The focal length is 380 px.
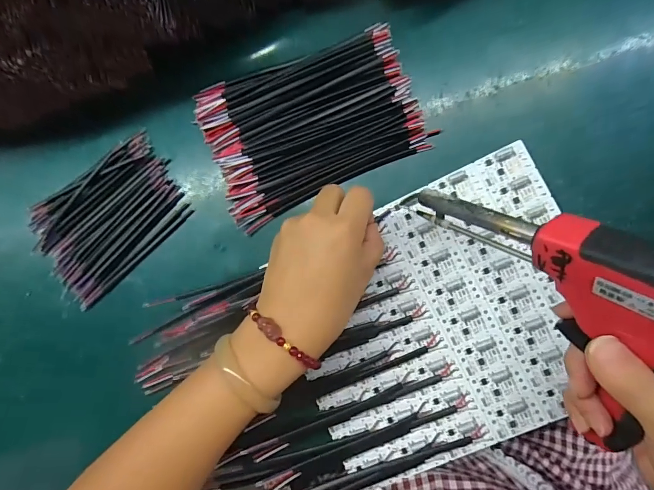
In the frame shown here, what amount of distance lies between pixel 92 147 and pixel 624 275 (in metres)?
0.44

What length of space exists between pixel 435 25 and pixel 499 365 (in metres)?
0.28

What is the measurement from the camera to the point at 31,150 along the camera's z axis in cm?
38.7

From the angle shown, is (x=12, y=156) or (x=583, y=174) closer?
(x=583, y=174)

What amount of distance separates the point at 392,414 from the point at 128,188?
309 mm

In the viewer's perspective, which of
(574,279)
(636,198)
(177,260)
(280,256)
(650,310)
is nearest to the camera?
(650,310)

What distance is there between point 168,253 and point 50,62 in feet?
0.59

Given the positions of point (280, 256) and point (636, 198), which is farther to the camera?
point (636, 198)

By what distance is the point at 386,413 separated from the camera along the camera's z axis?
12.24 inches

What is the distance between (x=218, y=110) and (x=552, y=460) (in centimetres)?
45.5

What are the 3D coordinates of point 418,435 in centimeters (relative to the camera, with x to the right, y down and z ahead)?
(7.3, 15.2, 30.6)

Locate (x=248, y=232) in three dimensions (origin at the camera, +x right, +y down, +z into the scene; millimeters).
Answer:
(-70, -11, 339)

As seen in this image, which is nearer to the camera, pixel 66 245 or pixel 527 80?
pixel 527 80

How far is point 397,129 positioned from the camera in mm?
313

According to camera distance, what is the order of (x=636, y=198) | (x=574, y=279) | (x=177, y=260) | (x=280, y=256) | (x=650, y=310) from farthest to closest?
(x=177, y=260), (x=636, y=198), (x=280, y=256), (x=574, y=279), (x=650, y=310)

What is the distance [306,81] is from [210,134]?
0.10 metres

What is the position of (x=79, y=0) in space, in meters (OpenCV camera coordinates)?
(-0.175, -0.173, 0.271)

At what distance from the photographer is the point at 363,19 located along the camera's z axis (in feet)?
1.09

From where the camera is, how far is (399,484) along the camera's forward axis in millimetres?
305

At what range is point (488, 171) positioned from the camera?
1.008ft

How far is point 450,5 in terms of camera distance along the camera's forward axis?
316 millimetres

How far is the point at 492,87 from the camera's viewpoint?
1.016 feet

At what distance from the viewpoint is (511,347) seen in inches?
11.72
